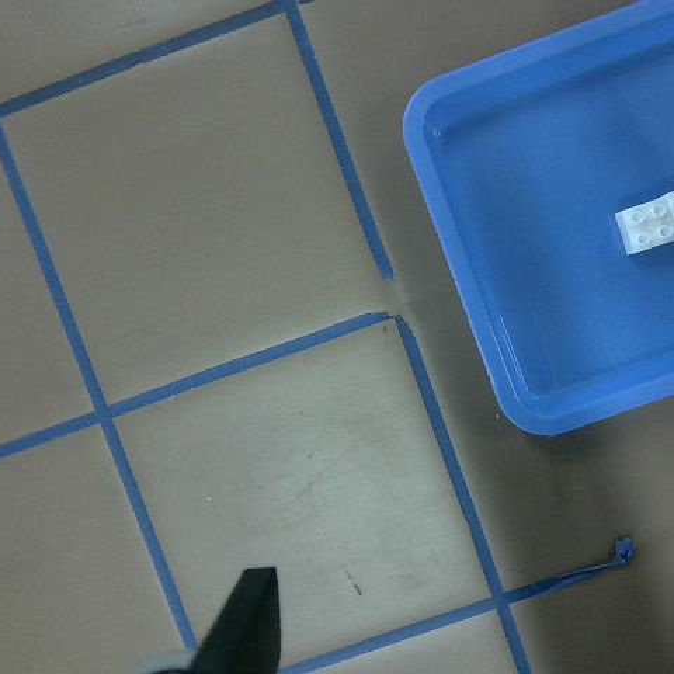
Is the tray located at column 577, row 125 still farther away than 84 cm along the line the tool tip is pointing?
Answer:
no
Q: lateral offset of the tray from the end effector's fingertips. Answer in cm. Count left as positive.
Answer:
-9.4
wrist camera: gripper needs up or down to point at the tray?
Answer:
up
